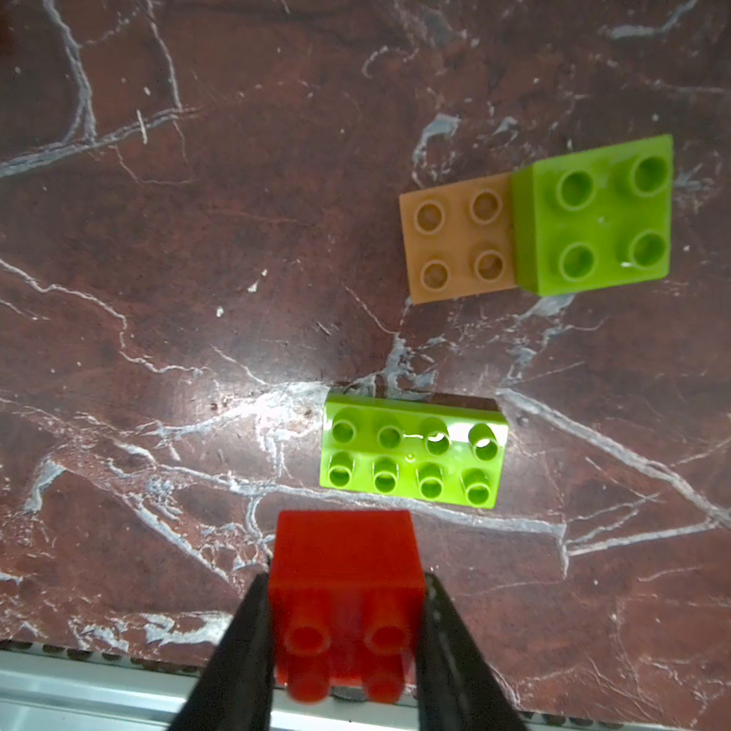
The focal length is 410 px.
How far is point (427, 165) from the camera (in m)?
0.130
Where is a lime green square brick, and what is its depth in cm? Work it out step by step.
Pixel: (395, 448)
Edge pixels: (408, 497), (418, 403)
Span in pixels = √((418 - 408)² + (497 - 403)²) = 95 px
True span ≈ 3.3 cm
Distance = focal length · true span / span in pixels = 410 · 3.3 / 95 = 14.2 cm
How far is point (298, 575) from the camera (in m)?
0.081
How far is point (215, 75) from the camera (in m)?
0.129
